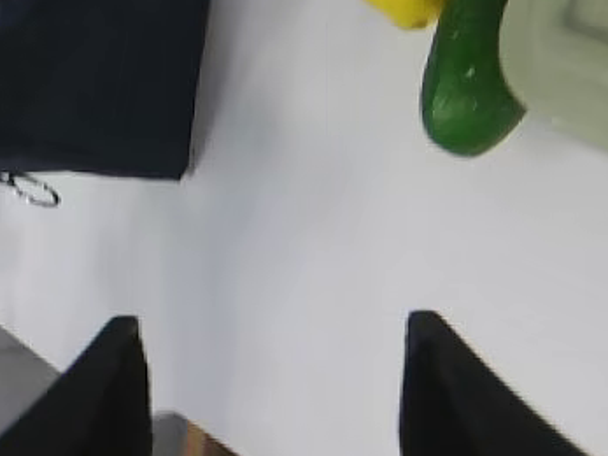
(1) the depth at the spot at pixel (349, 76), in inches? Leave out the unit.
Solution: 14.6
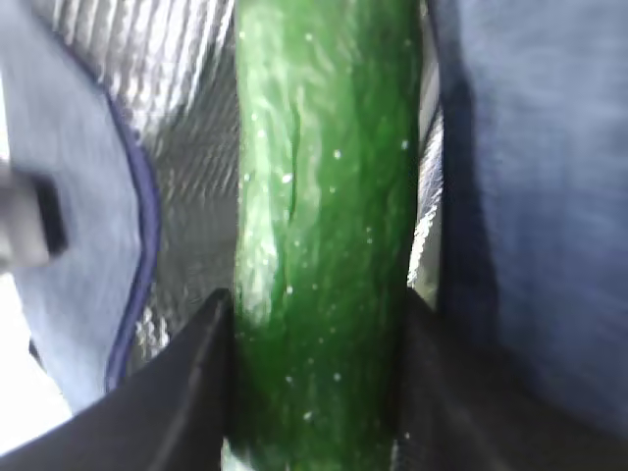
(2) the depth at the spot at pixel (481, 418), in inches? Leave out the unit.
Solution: 2.6
